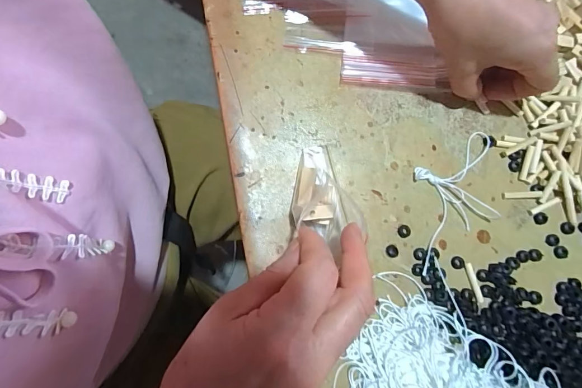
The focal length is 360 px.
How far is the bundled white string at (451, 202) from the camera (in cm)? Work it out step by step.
Opposite edges: (483, 132), (424, 269)
Real size: about 12.7 cm
Size in pixels = sqrt((483 - 424)^2 + (269 - 132)^2) = 149 px
Distance = focal length * real size / size in pixels = 360 * 12.7 / 149 = 30.7 cm
